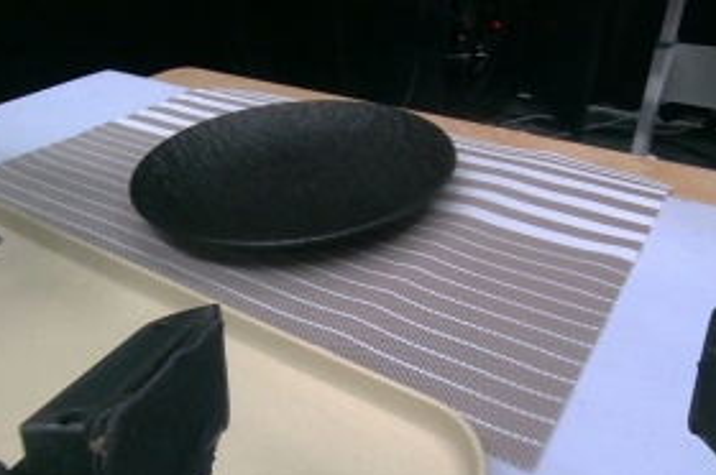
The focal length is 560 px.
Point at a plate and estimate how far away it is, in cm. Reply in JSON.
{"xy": [315, 172], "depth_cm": 37.8}
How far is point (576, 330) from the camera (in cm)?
26.2
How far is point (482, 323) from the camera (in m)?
0.268
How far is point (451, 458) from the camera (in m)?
0.205
